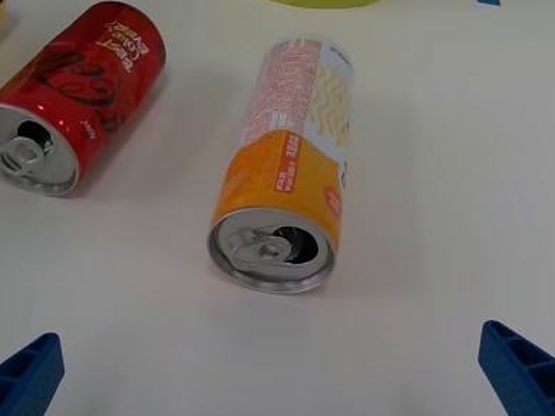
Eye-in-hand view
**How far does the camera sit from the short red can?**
242 mm.

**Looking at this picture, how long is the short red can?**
112 mm.

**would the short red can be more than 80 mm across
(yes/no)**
No.

